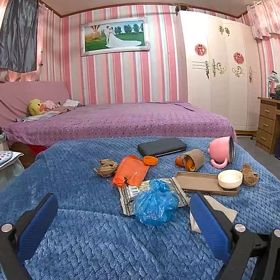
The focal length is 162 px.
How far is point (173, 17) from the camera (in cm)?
222.1
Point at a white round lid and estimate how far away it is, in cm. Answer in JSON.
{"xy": [230, 178], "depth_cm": 29.1}
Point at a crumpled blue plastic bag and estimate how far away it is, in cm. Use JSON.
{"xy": [155, 204], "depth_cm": 20.9}
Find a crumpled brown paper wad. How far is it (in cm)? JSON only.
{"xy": [107, 167], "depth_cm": 37.3}
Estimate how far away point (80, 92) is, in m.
3.007
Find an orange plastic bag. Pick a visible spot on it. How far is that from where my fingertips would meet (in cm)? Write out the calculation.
Where the fingertips would meet: pixel (122, 191), depth ≈ 13.1 cm
Orange plastic bag: pixel (132, 171), depth ≈ 35.9 cm
Forward = object depth − fingertip depth = 35.9 − 13.1 = 22.8 cm
Right of the fingertips ≈ 2.2 cm
Down from the fingertips ≈ 1.4 cm
Distance = √(forward² + right² + down²) = √(22.8² + 2.2² + 1.4²) = 22.9 cm
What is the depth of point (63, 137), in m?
1.208
